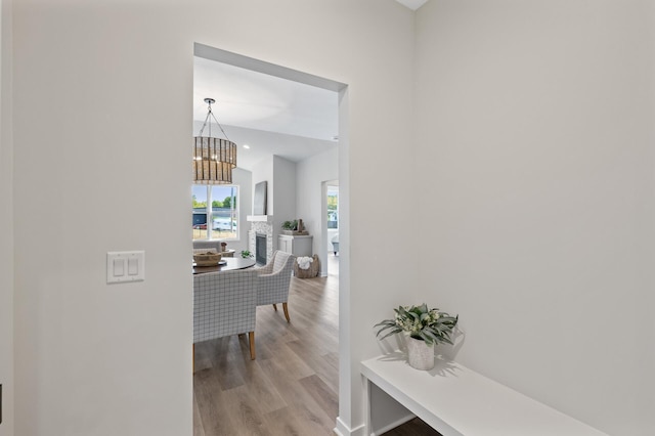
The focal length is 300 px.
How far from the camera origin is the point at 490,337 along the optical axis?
1546 millimetres

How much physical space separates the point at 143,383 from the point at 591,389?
1.77 metres

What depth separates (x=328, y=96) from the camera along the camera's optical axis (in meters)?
3.48

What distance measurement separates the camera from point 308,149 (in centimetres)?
653

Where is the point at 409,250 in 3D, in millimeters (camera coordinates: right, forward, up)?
(534, 1934, -209)

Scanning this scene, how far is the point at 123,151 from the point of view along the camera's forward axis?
3.76 feet

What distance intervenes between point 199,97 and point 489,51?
3.16m

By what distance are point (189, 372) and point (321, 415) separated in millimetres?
1130

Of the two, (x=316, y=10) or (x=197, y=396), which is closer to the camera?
(x=316, y=10)

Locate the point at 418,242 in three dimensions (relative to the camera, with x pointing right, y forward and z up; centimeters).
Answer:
(59, 196, -16)

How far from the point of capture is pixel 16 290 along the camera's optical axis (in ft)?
3.24

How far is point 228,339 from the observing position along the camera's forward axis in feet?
10.8

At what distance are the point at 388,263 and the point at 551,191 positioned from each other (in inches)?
35.4

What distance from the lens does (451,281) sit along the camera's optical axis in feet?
5.74

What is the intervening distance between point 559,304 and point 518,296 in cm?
17

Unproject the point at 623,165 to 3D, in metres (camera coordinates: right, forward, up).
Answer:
(1.08, 1.09, 0.19)

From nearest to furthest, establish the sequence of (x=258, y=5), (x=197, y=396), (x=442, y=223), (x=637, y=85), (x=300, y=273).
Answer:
(x=637, y=85) → (x=258, y=5) → (x=442, y=223) → (x=197, y=396) → (x=300, y=273)

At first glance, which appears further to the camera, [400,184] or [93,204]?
[400,184]

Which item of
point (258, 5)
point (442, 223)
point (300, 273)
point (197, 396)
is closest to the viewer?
point (258, 5)

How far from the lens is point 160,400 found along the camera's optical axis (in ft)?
3.94

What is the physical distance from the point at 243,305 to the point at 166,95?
195 centimetres

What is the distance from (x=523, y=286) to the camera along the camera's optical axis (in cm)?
140
